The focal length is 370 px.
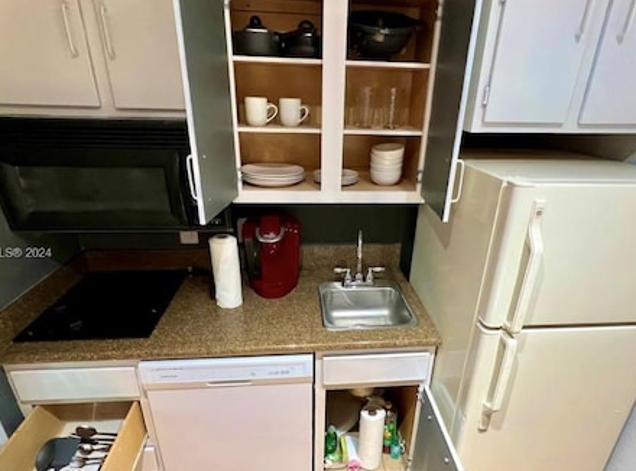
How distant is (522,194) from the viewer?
3.05 ft

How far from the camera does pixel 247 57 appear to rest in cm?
132

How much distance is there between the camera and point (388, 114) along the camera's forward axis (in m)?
1.59

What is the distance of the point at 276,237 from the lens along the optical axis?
1.56 metres

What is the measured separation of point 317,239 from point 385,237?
34cm

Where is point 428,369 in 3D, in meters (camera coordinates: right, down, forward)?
(0.44, 0.53, 1.41)

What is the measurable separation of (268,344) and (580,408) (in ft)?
3.57

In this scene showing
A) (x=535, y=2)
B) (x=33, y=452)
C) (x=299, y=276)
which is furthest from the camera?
(x=299, y=276)

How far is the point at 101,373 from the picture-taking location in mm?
1317

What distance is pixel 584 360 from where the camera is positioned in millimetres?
1115

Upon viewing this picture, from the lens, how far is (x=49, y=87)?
1.31 meters

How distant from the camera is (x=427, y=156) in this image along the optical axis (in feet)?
4.56

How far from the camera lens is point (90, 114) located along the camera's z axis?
137cm

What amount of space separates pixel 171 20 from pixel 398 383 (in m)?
1.52

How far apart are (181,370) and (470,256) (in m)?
1.05

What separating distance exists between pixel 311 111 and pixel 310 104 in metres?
0.04

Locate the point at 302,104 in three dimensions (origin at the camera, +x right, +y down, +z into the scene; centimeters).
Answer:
(-6, -54, 159)

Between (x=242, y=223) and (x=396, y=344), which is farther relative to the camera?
(x=242, y=223)

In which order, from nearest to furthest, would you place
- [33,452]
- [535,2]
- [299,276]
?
[535,2] → [33,452] → [299,276]

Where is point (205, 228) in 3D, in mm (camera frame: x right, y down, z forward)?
(-469, -22, 1613)

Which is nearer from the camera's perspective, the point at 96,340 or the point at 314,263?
the point at 96,340

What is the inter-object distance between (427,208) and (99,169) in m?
1.24

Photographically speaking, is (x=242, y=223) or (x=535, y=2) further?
(x=242, y=223)
